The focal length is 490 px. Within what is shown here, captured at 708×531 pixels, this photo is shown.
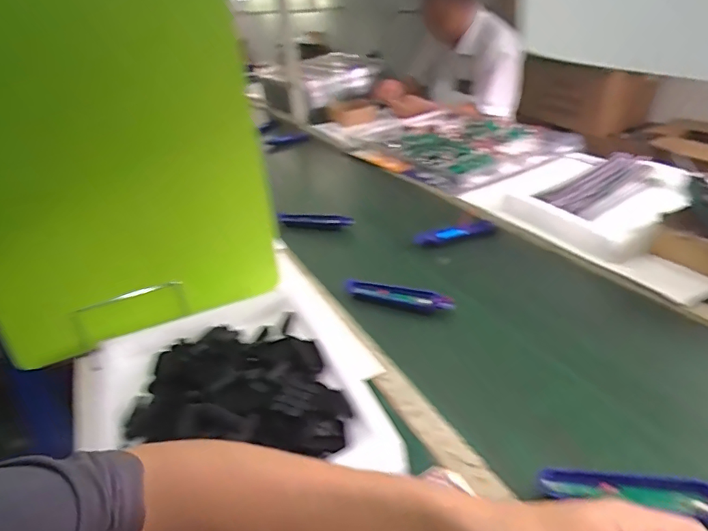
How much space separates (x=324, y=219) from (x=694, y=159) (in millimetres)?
2008

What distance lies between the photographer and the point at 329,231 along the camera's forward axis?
3.564 feet

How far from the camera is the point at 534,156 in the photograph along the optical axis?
4.341 ft

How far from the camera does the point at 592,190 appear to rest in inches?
40.87

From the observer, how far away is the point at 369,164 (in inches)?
58.95

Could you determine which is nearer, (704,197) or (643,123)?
(704,197)

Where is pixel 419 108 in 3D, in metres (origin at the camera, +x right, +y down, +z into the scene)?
(0.238, -0.572, 1.796)

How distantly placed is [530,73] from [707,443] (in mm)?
1616

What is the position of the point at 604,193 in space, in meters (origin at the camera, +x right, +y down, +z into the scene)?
(0.520, -0.149, 1.026)

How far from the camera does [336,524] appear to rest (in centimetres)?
30.0

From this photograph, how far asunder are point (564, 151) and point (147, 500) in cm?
132.7

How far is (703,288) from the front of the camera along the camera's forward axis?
735 mm

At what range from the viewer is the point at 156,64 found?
0.381 meters

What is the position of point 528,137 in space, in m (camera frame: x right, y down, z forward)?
(0.493, -0.363, 1.401)

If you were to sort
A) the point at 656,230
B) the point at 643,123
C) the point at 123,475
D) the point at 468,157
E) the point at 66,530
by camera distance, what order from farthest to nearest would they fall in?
the point at 643,123, the point at 468,157, the point at 656,230, the point at 123,475, the point at 66,530

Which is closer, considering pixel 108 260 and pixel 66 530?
pixel 66 530

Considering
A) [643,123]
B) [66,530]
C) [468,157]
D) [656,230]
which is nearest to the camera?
[66,530]

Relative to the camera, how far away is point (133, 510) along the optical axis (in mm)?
312

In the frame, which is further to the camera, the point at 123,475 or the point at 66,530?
the point at 123,475

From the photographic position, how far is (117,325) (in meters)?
0.761

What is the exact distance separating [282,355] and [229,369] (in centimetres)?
7.1

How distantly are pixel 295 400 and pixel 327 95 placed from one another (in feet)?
5.606

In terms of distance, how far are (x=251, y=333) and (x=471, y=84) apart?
1477 mm
